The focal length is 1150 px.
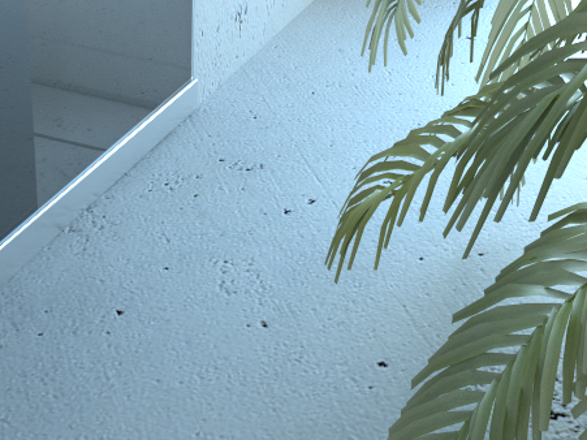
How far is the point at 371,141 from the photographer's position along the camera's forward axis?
1960 mm

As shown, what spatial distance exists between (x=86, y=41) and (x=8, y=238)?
0.96 ft

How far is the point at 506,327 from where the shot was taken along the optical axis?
0.89 metres

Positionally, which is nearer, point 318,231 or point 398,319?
point 398,319

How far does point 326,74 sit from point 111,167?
57cm

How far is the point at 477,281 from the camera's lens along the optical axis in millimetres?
1610

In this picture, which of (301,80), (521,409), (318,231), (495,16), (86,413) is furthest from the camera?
(301,80)

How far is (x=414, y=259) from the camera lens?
1651 millimetres

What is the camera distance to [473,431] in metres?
0.86

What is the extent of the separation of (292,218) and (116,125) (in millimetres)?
301

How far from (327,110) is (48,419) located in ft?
2.94

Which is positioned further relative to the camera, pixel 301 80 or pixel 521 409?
pixel 301 80

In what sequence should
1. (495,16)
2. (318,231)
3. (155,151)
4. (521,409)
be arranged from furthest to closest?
(155,151) → (318,231) → (495,16) → (521,409)

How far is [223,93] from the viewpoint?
2.09 meters

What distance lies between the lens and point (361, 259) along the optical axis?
1644mm

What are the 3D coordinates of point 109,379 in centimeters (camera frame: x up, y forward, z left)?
(-19, 140, 22)

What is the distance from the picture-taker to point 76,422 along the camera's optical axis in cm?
133

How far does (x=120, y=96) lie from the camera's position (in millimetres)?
1748

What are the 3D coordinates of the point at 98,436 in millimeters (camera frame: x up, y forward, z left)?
(-238, 1316, 214)

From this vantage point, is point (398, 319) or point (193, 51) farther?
point (193, 51)

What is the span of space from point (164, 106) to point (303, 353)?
61cm

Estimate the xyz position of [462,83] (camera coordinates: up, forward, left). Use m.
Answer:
(0.26, 2.19, -0.32)

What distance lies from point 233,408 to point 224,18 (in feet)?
2.97
